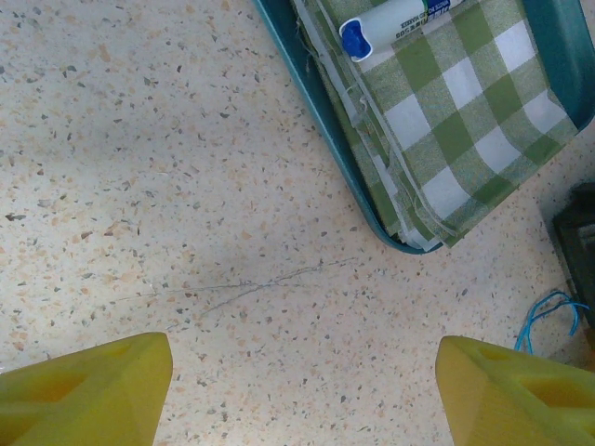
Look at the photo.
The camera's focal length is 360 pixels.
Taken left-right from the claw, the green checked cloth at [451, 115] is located 8.8 cm to the right.
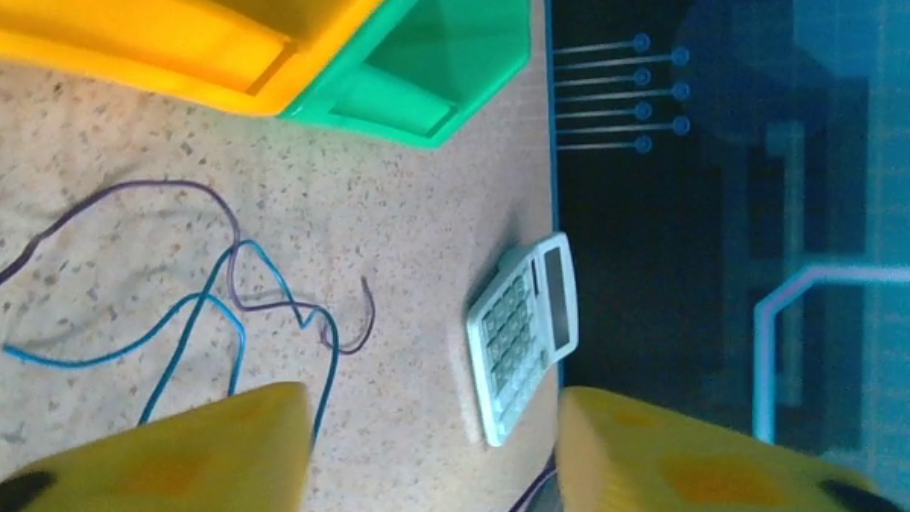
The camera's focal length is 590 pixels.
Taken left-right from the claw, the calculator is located 7.0 cm to the right.
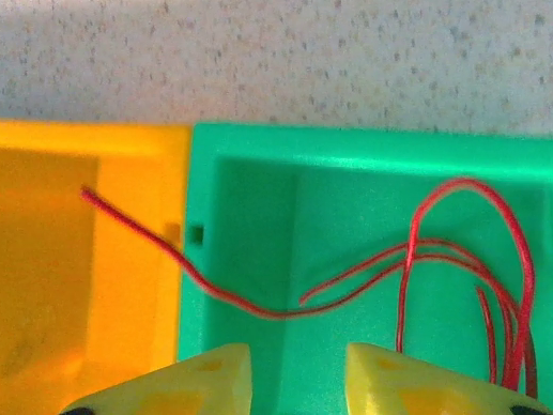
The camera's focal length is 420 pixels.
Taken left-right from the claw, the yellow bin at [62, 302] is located 12.7 cm to the left.
